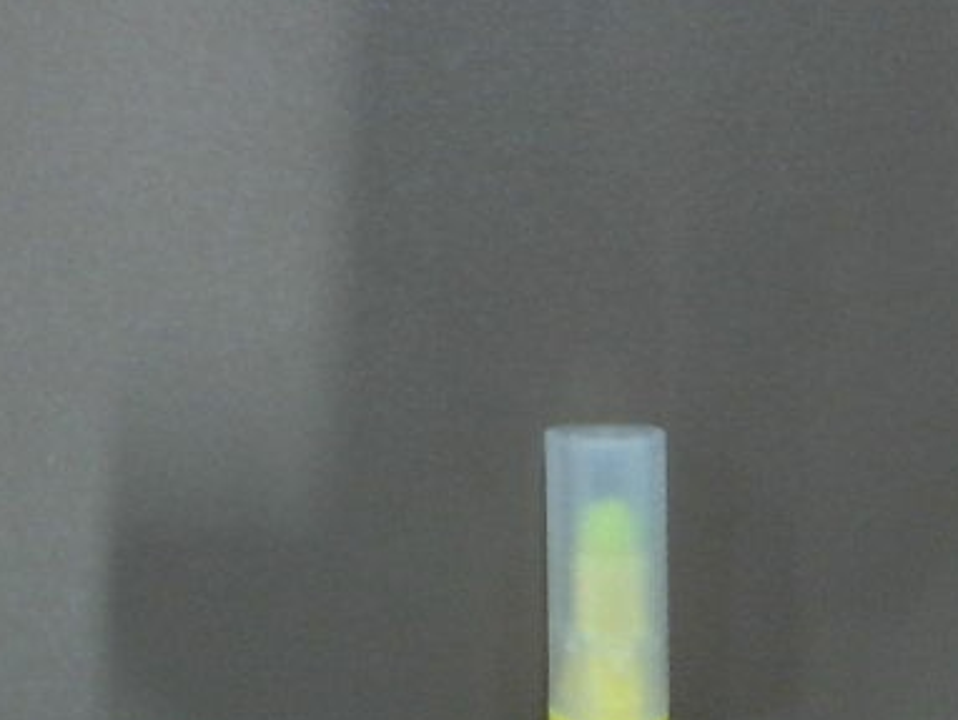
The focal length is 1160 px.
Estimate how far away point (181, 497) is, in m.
0.155
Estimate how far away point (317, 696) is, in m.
0.156
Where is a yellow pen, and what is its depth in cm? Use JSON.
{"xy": [605, 470], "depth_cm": 14.2}
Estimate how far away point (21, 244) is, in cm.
15.5
